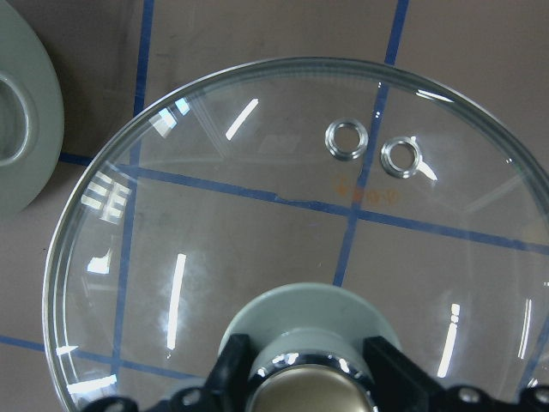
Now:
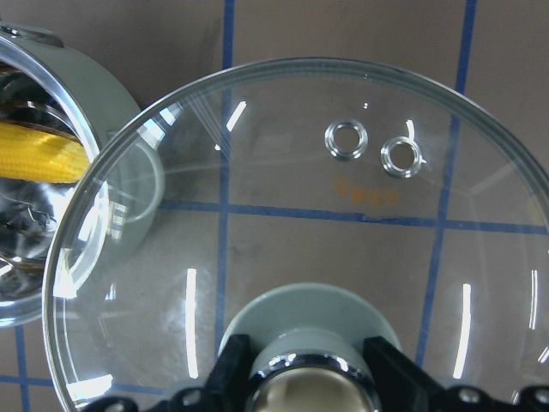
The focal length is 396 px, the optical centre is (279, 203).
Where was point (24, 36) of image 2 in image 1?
out of view
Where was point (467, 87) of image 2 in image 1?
hidden
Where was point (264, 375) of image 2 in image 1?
moved
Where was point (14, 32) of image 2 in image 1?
out of view
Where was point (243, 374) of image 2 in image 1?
on the gripper
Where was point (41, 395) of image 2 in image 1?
out of view
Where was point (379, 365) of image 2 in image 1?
on the gripper
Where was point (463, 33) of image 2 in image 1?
[399, 14]
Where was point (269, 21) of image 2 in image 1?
out of view
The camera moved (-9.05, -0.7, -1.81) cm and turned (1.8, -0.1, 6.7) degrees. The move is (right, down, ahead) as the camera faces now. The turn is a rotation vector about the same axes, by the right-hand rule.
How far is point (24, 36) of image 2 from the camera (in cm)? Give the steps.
Same point in image 1: out of view, so can't triangulate
Depth ~ 30.7 cm
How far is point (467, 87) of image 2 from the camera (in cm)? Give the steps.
Same point in image 1: hidden, so can't triangulate
Depth ~ 40.4 cm
